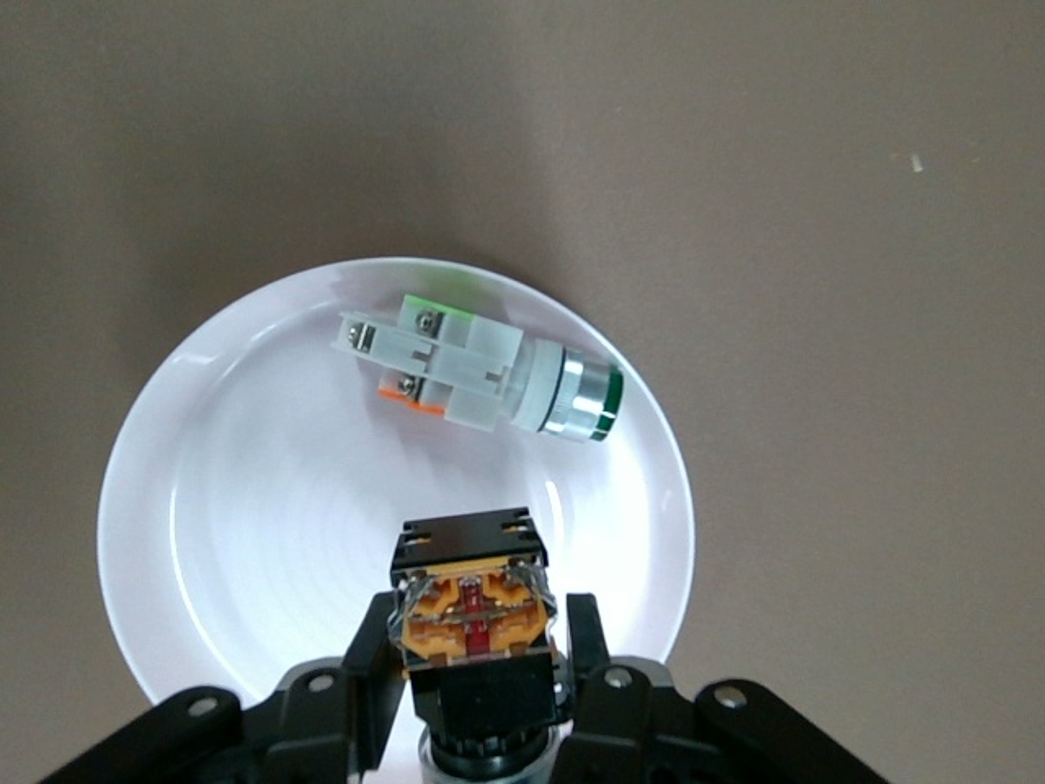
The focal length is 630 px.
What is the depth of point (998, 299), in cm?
22.0
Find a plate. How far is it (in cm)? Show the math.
Position in the image: (263, 485)
Opposite edges: (100, 505), (675, 441)
Size in pixels = sqrt((675 - 100)^2 + (505 - 441)^2) = 579 px
Real size: about 17.7 cm
Distance from the camera = focal length * real size / size in pixels = 630 * 17.7 / 579 = 19.3 cm
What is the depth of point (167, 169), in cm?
19.3
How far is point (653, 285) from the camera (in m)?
0.21
